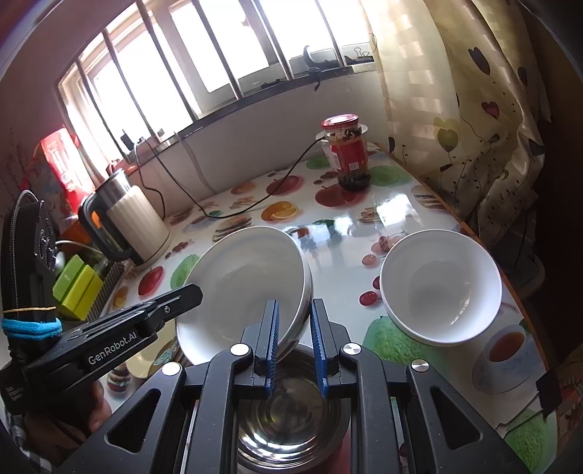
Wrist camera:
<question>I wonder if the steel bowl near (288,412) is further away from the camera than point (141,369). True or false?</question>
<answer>false</answer>
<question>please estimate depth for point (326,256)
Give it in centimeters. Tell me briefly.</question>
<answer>Measured from the camera, point (326,256) is 31.2 centimeters away.</answer>
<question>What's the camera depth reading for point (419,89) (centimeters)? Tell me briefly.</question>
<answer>By my estimate, point (419,89) is 31.7 centimeters from the camera.</answer>
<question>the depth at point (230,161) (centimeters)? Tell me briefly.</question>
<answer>Point (230,161) sits 58.8 centimeters from the camera.</answer>
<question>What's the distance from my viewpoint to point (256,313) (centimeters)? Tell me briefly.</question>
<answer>In camera coordinates, point (256,313) has a depth of 16.4 centimeters.</answer>
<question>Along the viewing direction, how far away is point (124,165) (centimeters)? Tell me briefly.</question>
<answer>The range from the camera to point (124,165) is 55.4 centimeters.</answer>
